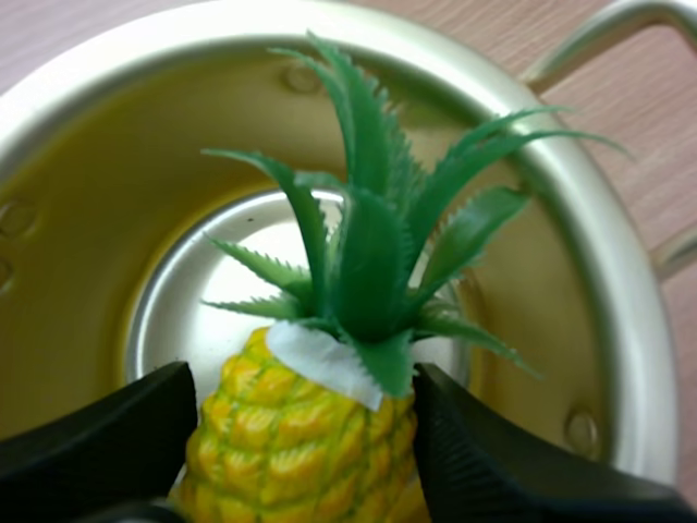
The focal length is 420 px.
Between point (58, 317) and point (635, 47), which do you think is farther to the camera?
point (635, 47)

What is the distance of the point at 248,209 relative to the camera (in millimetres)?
163

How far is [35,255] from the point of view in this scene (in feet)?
0.400

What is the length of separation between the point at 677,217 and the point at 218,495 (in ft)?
0.596

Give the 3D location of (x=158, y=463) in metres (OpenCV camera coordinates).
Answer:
(-0.045, 0.047, 0.098)

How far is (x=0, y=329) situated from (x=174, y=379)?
0.058 meters

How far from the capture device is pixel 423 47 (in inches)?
3.82

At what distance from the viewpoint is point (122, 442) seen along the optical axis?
8.4 centimetres

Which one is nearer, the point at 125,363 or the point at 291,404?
the point at 291,404

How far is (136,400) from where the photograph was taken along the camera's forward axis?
3.51 inches

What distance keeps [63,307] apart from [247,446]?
0.304ft

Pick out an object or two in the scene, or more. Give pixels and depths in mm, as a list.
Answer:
- pineapple (292,441): 81 mm
- pot (88,274): 140 mm

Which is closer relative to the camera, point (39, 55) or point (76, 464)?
point (76, 464)

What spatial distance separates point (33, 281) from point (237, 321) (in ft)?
0.209

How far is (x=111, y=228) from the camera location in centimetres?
13.9

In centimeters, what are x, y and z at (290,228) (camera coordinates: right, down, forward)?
(-2.3, -1.4, 16.2)

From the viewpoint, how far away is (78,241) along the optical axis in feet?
0.433

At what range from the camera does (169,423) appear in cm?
10.3
